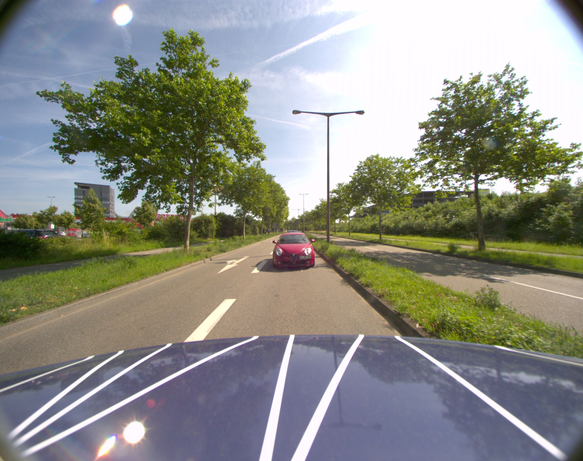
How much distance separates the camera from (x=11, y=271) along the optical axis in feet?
29.5

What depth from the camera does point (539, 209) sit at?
20870 mm

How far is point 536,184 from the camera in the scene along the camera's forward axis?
40.6 feet

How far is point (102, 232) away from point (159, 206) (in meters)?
5.32

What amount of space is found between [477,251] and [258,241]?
2141cm

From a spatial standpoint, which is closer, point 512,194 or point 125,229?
point 125,229

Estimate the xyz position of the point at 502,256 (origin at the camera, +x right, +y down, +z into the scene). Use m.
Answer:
(11.65, 1.29, 11.37)

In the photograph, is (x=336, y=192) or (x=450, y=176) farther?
(x=336, y=192)

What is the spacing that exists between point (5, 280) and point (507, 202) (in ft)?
132

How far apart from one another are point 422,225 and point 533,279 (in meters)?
32.6

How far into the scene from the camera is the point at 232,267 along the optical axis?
9.60 metres

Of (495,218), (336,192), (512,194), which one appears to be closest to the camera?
(495,218)

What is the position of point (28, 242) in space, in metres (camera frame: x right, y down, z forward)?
(-13.72, 0.49, 10.63)

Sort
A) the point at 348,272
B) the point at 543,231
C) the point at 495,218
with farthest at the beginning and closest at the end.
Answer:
the point at 495,218 → the point at 543,231 → the point at 348,272

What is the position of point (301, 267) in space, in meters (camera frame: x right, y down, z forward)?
(0.34, 1.31, 7.69)

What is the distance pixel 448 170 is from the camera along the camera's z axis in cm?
1422

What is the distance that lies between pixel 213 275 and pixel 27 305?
14.5ft

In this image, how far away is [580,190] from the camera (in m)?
19.2

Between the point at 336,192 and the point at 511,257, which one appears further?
the point at 336,192

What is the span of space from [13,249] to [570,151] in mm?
29039

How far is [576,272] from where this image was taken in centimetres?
733

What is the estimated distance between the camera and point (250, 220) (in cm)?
6368

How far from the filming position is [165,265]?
8.34 meters
